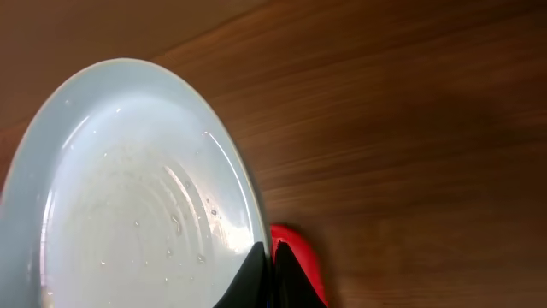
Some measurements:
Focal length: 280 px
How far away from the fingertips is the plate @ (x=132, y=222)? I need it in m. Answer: 0.084 m.
